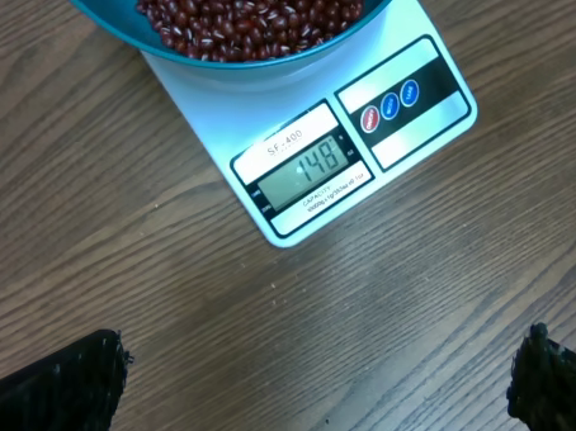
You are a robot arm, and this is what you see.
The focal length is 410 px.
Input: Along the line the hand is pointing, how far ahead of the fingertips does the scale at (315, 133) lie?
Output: 6.6 in more.
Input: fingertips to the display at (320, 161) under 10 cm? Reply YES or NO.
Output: NO
